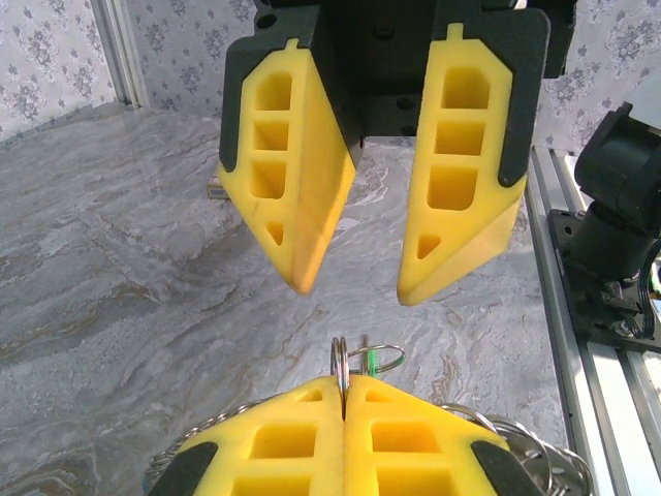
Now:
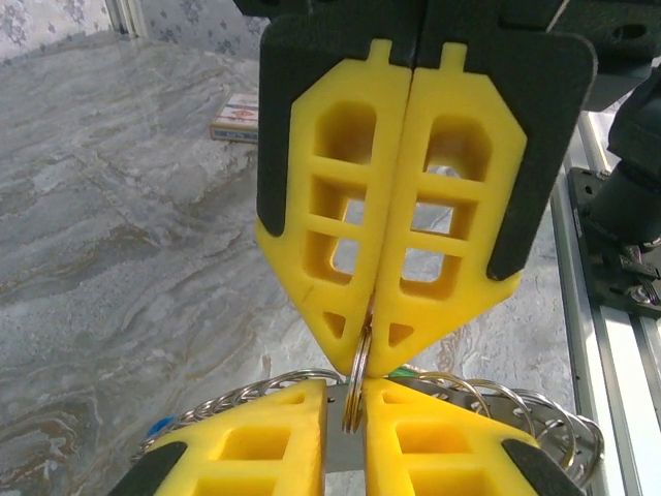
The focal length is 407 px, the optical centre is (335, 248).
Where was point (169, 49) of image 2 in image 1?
[170, 116]
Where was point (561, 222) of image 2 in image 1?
[544, 262]
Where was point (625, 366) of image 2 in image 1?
[615, 400]
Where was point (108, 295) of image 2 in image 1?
[109, 351]
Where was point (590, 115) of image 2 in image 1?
[566, 159]
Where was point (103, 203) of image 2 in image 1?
[106, 262]
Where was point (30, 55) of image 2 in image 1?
[41, 128]
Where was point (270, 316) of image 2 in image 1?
[265, 366]
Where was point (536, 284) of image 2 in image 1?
[523, 323]
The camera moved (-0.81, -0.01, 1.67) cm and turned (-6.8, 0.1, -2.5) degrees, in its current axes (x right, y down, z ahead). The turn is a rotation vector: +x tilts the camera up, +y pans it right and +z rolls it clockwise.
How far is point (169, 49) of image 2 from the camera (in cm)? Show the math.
Match in image 1: (170, 116)
Lens distortion: small
Without the rotation = (170, 116) rotated by (6.8, -0.1, 2.5) degrees = (168, 52)
Parallax in y = 52 - 49 = 3 px, too small to triangulate
Depth: about 62.6 cm
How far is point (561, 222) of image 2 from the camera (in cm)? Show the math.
Match in image 1: (544, 262)
Lens distortion: small
Without the rotation = (544, 262) rotated by (6.8, -0.1, 2.5) degrees = (544, 223)
Parallax in x = 544 - 561 = -17 px
Pixels from centre = 544 - 335 = 209 px
Depth = (focal length * move right - pixels from centre * move ahead) / parallax = (407 * (-0.81) - 209 * 1.67) / (-17) = (-329.67 - 349.03) / (-17) = -678.7 / (-17) = 39.9 cm
